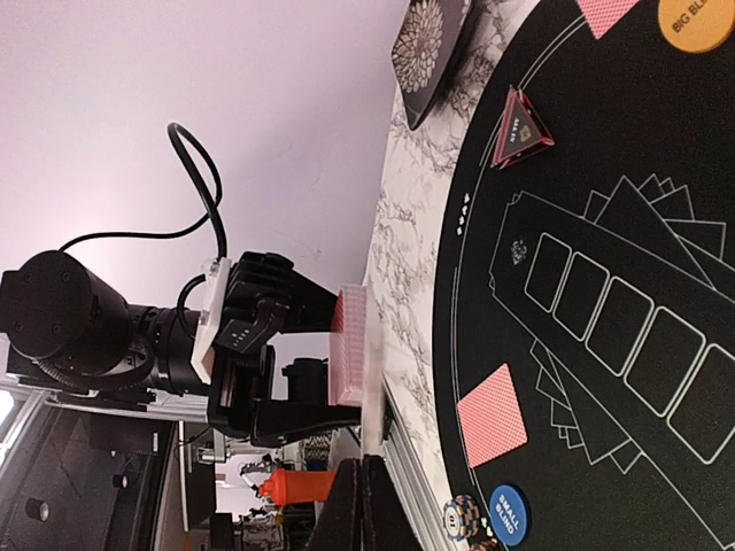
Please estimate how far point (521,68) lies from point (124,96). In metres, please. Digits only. 0.620
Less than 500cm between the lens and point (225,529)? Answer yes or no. yes
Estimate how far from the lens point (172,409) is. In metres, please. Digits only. 0.797
